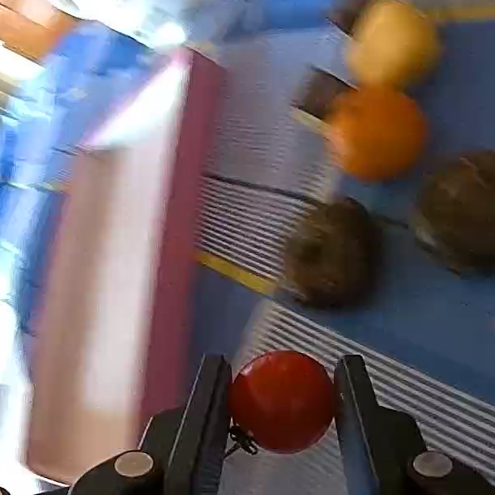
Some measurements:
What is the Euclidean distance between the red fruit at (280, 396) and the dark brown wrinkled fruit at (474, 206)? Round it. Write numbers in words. nine centimetres
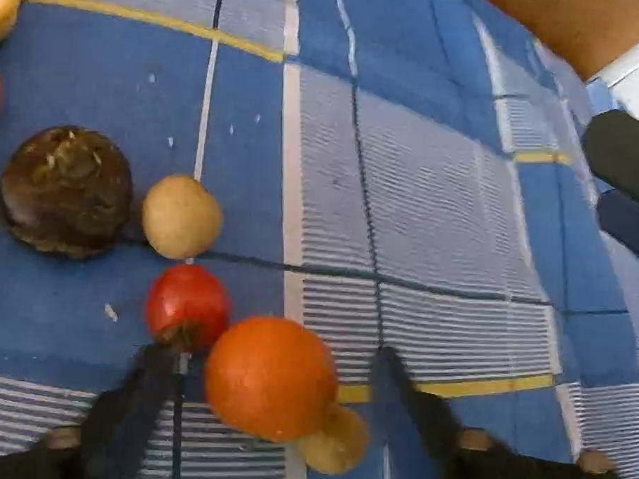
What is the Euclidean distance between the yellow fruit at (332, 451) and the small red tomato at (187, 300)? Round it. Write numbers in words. seven centimetres
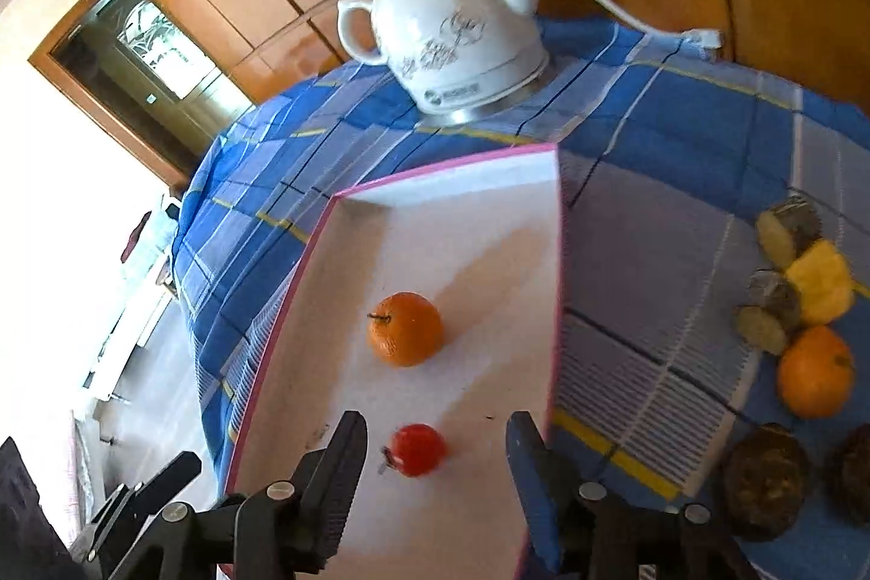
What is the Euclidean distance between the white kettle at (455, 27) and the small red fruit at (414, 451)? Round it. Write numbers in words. thirty centimetres
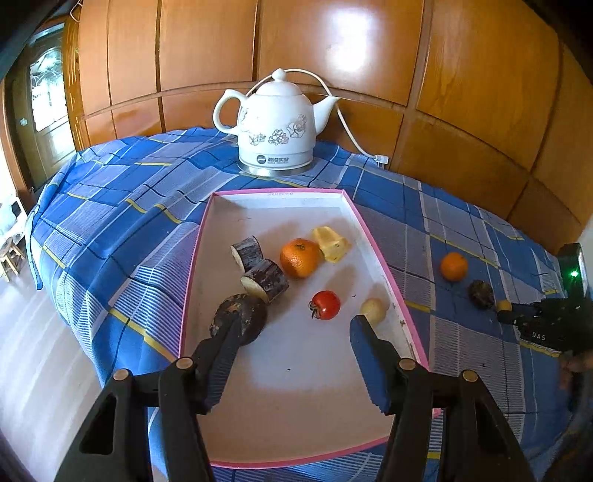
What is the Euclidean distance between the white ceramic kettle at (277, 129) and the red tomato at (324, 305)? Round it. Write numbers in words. thirty centimetres
